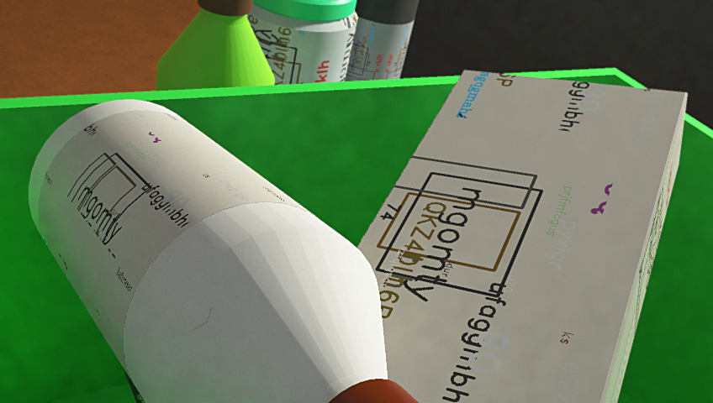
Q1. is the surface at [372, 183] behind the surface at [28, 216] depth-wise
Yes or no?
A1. Yes.

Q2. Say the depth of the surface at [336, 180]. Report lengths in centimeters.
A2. 40.6

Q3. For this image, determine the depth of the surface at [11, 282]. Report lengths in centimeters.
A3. 34.7

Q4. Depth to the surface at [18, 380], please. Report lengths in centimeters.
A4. 38.0

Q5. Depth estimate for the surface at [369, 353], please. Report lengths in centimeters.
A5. 19.0

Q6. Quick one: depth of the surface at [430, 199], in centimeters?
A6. 30.2

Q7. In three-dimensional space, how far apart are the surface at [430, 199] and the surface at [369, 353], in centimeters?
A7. 12.1

